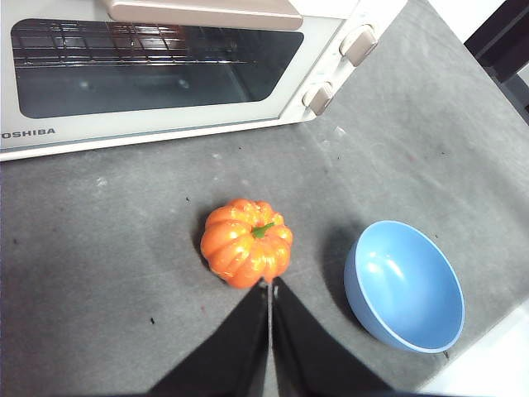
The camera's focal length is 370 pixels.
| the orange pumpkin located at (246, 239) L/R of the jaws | left |
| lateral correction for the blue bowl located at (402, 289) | right |
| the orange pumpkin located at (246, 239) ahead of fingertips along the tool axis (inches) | 7.4 |
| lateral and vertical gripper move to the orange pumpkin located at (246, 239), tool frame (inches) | left by 0.9, then down by 3.0 |
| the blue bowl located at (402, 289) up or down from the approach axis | down |
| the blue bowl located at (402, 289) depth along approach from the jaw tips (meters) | 0.263 |
